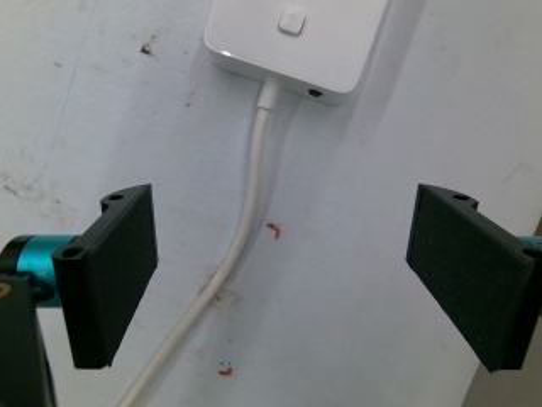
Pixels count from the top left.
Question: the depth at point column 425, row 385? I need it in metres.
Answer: 0.23 metres

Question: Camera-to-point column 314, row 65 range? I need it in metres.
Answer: 0.19 metres

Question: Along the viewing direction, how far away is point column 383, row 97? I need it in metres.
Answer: 0.22 metres

